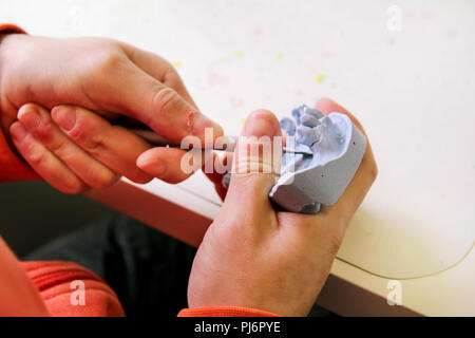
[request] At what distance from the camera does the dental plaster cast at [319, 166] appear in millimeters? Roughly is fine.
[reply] 328
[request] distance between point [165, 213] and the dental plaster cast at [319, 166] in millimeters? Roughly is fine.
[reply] 113
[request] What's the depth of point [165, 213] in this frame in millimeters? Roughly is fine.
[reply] 395
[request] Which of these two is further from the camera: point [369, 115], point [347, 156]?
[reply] point [369, 115]
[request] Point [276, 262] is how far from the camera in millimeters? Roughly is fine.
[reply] 323
